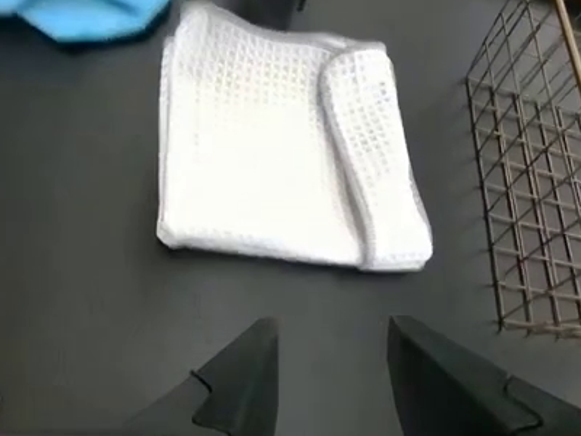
Measure the sideways offset of the cloth located at x=286, y=179 from the jaws.
Answer:
left by 1.0 cm
Along the gripper's pointing direction, would the cloth located at x=286, y=179 lie beyond a 10 cm advance?
Answer:
yes
